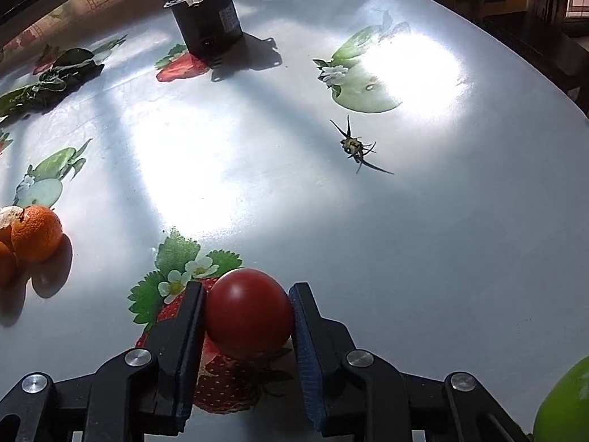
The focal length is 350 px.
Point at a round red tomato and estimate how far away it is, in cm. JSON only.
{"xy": [247, 309], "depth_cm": 10.6}
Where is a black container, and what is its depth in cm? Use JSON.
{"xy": [203, 10], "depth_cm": 27.4}
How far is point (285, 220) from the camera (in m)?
0.161
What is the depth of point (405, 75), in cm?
18.6
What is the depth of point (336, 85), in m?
0.217
